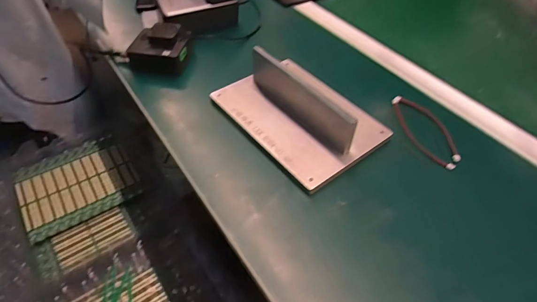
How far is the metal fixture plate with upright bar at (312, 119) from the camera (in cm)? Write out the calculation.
Edge pixels: (253, 47), (367, 154)
True span ≈ 19.6 cm
Span in pixels = √((367 − 253)² + (154 − 47)²) = 156 px
Focal length ≈ 350 px
Distance from the camera = focal length × true span / span in pixels = 350 × 19.6 / 156 = 44.0 cm
